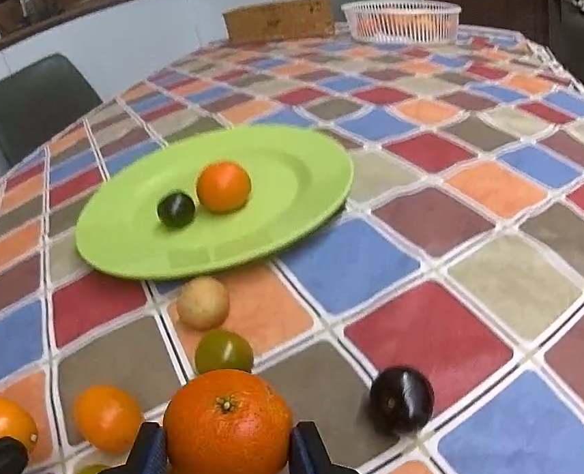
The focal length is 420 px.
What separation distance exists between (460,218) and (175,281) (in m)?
0.194

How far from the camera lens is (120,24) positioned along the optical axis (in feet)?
4.639

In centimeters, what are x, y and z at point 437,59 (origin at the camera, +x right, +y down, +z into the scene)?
(25.3, -30.9, 64.7)

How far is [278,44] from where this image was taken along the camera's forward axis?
0.905m

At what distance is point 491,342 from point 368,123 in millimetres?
290

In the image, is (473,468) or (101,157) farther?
(101,157)

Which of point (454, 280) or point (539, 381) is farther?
point (454, 280)

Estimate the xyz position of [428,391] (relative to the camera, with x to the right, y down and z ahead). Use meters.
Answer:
(0.056, 0.058, 0.153)

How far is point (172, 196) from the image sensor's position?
29.4 cm

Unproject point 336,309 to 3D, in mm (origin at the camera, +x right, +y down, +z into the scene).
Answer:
(24, 38, 221)

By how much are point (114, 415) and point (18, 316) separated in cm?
16.2

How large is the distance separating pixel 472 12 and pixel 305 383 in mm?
2437

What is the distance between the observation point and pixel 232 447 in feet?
0.340

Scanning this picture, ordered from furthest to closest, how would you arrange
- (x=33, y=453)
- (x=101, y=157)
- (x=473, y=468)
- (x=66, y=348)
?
1. (x=101, y=157)
2. (x=66, y=348)
3. (x=33, y=453)
4. (x=473, y=468)

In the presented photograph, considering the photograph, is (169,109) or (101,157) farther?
(169,109)

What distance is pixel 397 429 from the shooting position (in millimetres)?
150

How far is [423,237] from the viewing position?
26.1cm

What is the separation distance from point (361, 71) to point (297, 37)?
399 millimetres

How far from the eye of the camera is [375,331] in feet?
0.672

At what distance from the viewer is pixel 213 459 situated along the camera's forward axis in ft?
0.336

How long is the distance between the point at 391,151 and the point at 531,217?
0.139 metres

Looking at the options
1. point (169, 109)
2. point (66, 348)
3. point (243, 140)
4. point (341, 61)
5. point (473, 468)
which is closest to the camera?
point (473, 468)

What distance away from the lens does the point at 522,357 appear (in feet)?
0.588
